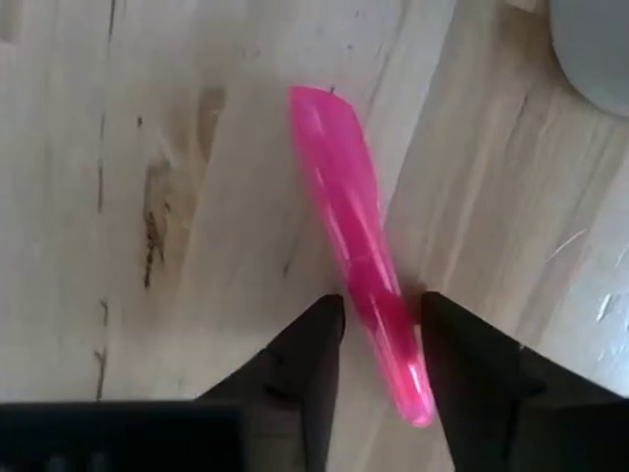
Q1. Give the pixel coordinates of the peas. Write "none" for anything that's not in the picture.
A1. none

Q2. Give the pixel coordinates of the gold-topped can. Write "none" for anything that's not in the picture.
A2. none

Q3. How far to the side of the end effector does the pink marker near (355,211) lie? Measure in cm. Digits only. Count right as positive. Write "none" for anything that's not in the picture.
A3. -0.8

